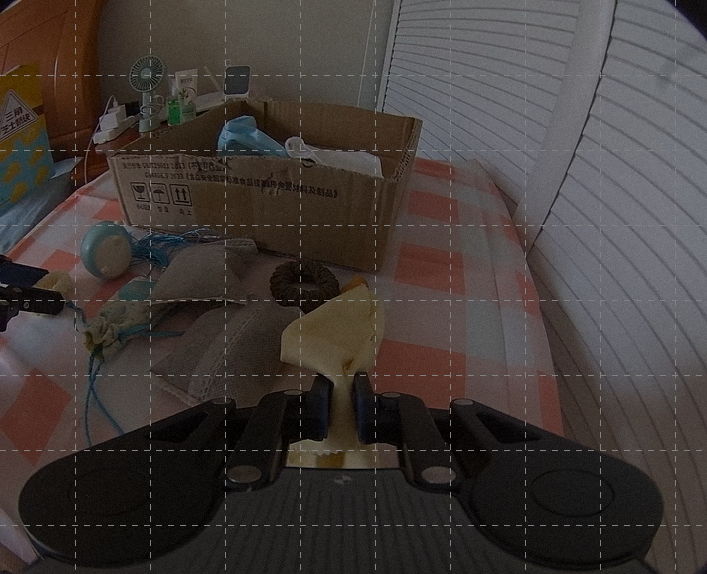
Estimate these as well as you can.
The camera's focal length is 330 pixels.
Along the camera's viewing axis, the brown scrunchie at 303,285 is 9.1 in out.
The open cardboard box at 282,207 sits 8.7 in from the camera.
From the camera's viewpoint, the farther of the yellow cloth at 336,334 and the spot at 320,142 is the spot at 320,142.
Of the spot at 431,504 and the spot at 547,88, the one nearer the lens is the spot at 431,504.
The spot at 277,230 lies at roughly 9.2 in from the camera.
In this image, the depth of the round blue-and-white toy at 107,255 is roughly 7.9 in.
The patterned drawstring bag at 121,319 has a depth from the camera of 6.8 in.
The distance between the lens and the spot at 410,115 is 28.5 in.
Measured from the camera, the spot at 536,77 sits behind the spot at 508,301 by 2.7 in.
